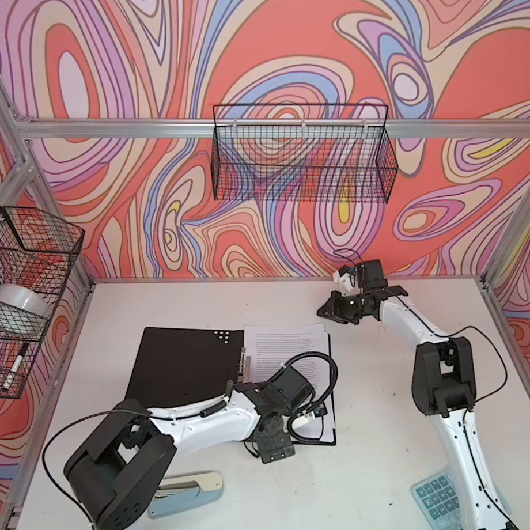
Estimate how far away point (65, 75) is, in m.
0.856
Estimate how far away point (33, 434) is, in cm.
97.5
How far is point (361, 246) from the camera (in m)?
1.205
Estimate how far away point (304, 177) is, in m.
1.048
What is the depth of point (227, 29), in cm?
80.9
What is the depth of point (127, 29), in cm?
80.4
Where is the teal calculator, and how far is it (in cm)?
(436, 495), 83.4 cm
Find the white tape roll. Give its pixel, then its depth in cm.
(20, 295), 75.4 cm
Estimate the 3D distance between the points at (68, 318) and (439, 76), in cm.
109.3
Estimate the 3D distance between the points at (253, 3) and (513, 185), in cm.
74.2
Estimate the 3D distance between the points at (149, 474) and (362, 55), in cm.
86.5
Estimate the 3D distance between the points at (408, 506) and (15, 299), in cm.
83.6
